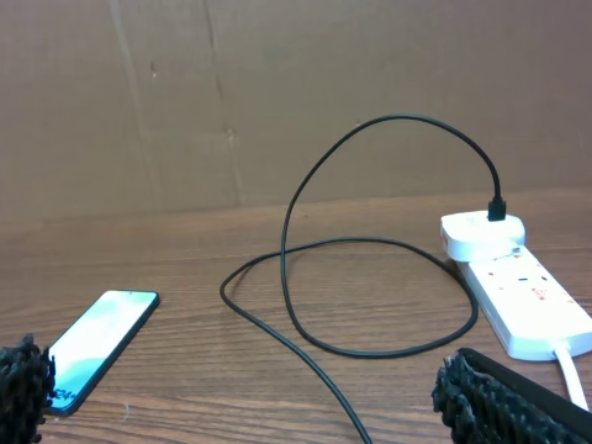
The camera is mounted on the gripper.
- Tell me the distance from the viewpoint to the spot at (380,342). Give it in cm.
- Estimated at 35.4 cm.
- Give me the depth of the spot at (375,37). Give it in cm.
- It's roughly 53.8 cm from the lens.
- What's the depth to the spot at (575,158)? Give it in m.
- Its depth is about 0.582 m.
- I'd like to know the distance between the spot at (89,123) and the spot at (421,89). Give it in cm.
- Around 51.0 cm.
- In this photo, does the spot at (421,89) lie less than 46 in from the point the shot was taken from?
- yep
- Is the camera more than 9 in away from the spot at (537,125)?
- yep
